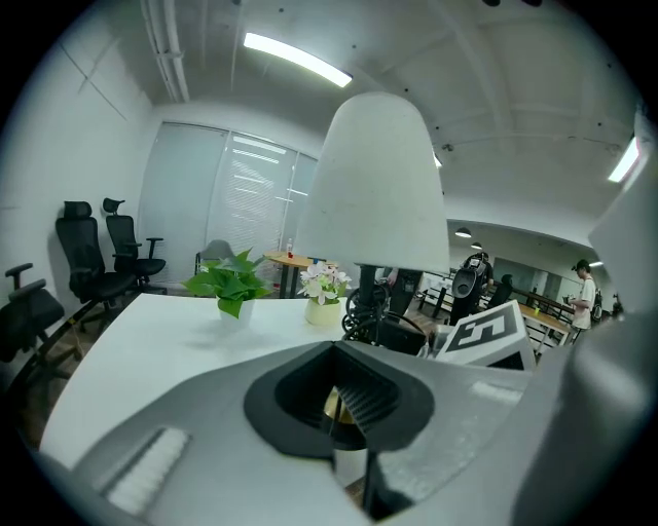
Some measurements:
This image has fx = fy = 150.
1. Can you tell how far point (294, 123) is from the camera?
[1] 3.7 meters [2] 1.9 meters
2
2. Which is the closer of the two, point (229, 234) or point (425, 304)?
[1] point (229, 234) [2] point (425, 304)
1
3. Tell me the distance between the camera and point (292, 290).
[1] 1.1 meters [2] 4.7 meters [3] 0.5 meters [4] 2.2 meters
4
4. Identify the one closer to the camera: point (287, 210) or point (244, 187).
[1] point (244, 187) [2] point (287, 210)
1
5. Find the real distance, not the image one, between point (425, 304) and point (292, 290).
[1] 13.9 meters [2] 2.9 meters [3] 6.4 meters
2
